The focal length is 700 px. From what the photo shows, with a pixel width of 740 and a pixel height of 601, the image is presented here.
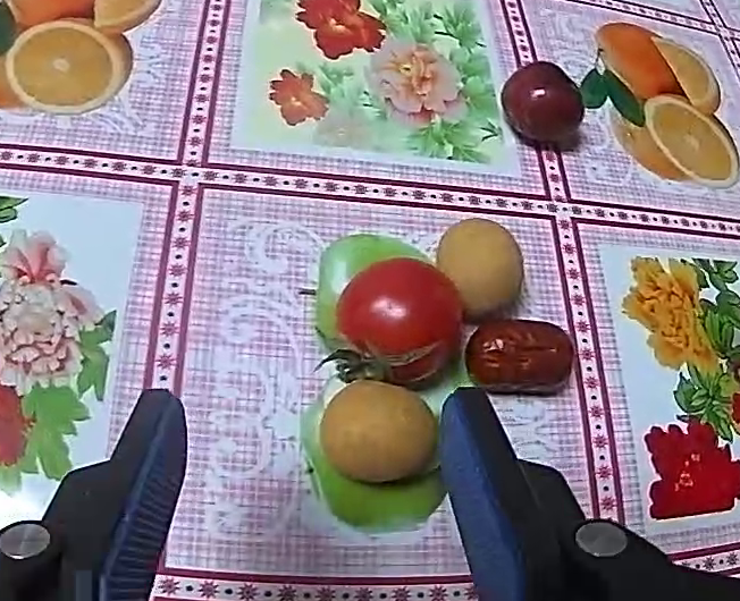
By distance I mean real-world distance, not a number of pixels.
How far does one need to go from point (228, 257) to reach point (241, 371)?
0.035 m

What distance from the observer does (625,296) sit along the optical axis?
0.220 meters

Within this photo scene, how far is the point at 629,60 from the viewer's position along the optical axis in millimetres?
277

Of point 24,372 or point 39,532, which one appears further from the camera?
point 24,372

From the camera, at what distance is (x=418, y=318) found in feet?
0.566

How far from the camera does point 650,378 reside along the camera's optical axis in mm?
208

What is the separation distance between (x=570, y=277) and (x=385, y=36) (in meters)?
0.114

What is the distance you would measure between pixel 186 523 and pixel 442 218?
120 millimetres

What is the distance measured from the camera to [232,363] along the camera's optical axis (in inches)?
7.27

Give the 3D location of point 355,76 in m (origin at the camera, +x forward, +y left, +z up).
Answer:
(0.240, 0.004, 0.079)

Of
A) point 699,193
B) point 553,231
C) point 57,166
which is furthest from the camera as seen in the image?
point 699,193

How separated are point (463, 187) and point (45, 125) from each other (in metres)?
0.139

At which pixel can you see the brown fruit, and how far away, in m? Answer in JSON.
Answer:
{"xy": [378, 430], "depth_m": 0.162}

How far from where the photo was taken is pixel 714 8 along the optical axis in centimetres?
31.6

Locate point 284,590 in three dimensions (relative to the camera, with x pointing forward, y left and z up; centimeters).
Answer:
(16.0, 2.0, -7.1)

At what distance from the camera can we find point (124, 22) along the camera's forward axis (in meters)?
0.230

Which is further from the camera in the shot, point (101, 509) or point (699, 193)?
point (699, 193)

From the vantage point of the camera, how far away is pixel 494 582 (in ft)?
0.273
